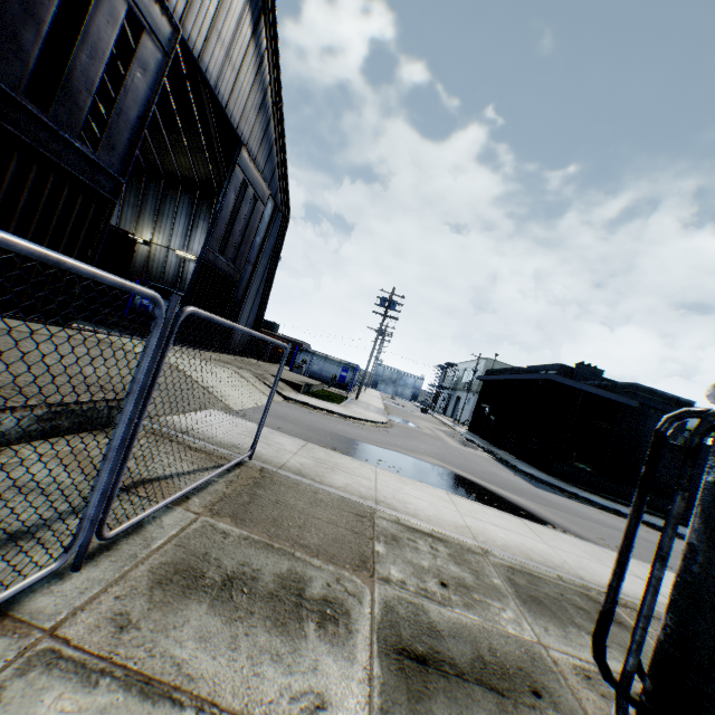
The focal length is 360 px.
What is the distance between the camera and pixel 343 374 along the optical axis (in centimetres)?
3753

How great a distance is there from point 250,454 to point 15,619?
4203mm

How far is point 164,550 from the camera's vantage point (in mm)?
3270

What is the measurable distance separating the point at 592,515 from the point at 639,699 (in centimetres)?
1350

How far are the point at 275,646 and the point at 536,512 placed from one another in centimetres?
1082

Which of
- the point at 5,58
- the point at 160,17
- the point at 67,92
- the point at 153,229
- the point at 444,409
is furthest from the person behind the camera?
the point at 444,409

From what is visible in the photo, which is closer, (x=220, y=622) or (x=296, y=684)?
(x=296, y=684)

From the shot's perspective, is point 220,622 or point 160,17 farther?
point 160,17

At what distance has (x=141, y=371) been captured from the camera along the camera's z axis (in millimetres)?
2660

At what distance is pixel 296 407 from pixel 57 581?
1338 centimetres

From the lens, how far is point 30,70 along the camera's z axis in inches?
328

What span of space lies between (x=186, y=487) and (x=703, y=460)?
97.8 feet

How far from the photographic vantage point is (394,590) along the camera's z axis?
12.7 ft

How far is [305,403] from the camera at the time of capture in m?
17.0

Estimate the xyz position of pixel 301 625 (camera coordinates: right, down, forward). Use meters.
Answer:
(-0.46, 2.19, 2.92)

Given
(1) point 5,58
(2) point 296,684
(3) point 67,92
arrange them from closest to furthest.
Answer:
(2) point 296,684 < (1) point 5,58 < (3) point 67,92

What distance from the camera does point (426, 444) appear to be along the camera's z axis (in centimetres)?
1828

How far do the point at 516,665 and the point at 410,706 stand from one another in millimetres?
1438

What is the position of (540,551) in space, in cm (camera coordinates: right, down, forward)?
(348, 369, 681)

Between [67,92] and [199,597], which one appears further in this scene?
[67,92]

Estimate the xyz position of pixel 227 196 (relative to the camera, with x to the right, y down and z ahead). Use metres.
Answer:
(-6.47, -8.03, 17.78)

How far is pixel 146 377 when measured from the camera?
275cm

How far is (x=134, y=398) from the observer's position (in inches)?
105
